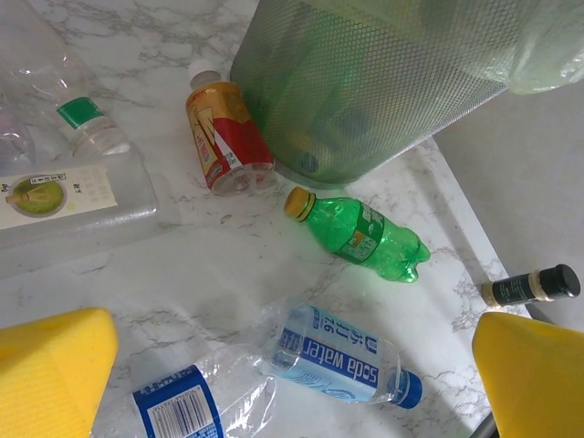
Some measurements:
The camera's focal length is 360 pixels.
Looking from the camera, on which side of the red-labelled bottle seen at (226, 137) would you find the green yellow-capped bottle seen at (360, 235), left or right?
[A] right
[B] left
[A] right
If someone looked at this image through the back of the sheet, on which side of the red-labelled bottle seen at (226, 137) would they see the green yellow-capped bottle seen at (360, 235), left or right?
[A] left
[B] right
[A] left
